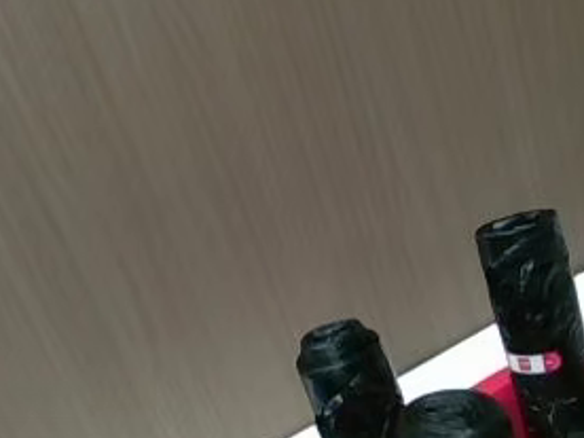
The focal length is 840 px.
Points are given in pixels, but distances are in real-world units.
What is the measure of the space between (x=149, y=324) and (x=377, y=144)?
0.674 ft

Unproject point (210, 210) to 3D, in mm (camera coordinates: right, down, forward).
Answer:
(-54, -6, 573)

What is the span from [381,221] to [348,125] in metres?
0.08

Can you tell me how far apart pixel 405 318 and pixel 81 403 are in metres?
0.25

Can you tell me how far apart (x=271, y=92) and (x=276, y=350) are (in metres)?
0.19

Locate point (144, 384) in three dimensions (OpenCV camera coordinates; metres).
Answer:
(-0.099, 0.112, 0.582)

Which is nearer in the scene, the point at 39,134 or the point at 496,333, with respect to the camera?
the point at 39,134

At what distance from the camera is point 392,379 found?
0.40 meters

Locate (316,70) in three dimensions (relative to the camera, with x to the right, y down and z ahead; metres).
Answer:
(0.018, -0.103, 0.580)

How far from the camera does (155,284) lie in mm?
570

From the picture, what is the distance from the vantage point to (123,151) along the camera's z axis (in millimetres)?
544

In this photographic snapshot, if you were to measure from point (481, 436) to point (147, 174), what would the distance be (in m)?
0.32

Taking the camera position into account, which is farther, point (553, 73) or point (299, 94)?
point (553, 73)

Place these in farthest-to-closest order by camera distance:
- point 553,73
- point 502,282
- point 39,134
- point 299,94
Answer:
point 553,73 > point 299,94 > point 39,134 > point 502,282

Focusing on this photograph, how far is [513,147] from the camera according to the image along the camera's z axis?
655 mm

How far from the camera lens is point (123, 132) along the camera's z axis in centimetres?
54.1

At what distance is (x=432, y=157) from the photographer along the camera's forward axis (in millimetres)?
629

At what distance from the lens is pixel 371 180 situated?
61.4 cm

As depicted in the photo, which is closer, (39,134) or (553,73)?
(39,134)

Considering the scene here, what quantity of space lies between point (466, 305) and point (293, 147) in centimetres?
20.4

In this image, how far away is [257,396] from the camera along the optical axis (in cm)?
61.7

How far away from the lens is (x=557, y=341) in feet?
1.43

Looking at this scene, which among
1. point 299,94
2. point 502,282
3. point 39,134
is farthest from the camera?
point 299,94
